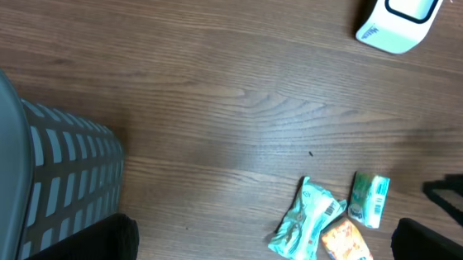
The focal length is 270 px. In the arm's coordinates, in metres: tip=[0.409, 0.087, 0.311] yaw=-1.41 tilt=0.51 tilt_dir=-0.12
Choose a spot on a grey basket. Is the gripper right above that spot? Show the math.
Grey basket: pixel (67, 197)
Going straight down, the gripper lands at: (231, 163)
Offset right in the picture ≈ -0.133 m
Offset up in the picture ≈ -0.013 m
Picture right, in the arm's axes = (cos(yaw), sin(yaw)) = (cos(-1.41), sin(-1.41)) = (0.160, -0.987)
Picture up, in the arm's axes = (-sin(yaw), cos(yaw)) = (0.987, 0.160)
Move = offset right · picture right + offset up · picture up = -0.133 · (0.160, -0.987) + (-0.013) · (0.987, 0.160) = (-0.034, 0.129) m
Target = tip + move = (0.409, 0.087) + (-0.034, 0.129) = (0.375, 0.216) m
Length of the move = √((-0.034)² + 0.129²) = 0.133 m
Lined up (within 0.02 m)? 0.133 ≥ 0.02, so no
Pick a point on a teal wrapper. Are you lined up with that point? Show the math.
Teal wrapper: pixel (317, 208)
Going straight down, the gripper lands at: (231, 163)
Offset right in the picture ≈ 0.125 m
Offset up in the picture ≈ -0.065 m
Picture right, in the arm's axes = (cos(yaw), sin(yaw)) = (cos(-1.41), sin(-1.41)) = (0.160, -0.987)
Picture up, in the arm's axes = (-sin(yaw), cos(yaw)) = (0.987, 0.160)
Move = offset right · picture right + offset up · picture up = 0.125 · (0.160, -0.987) + (-0.065) · (0.987, 0.160) = (-0.044, -0.134) m
Target = tip + move = (0.409, 0.087) + (-0.044, -0.134) = (0.365, -0.047) m
Length of the move = √((-0.044)² + (-0.134)²) = 0.141 m
Lined up (within 0.02 m)? 0.141 ≥ 0.02, so no
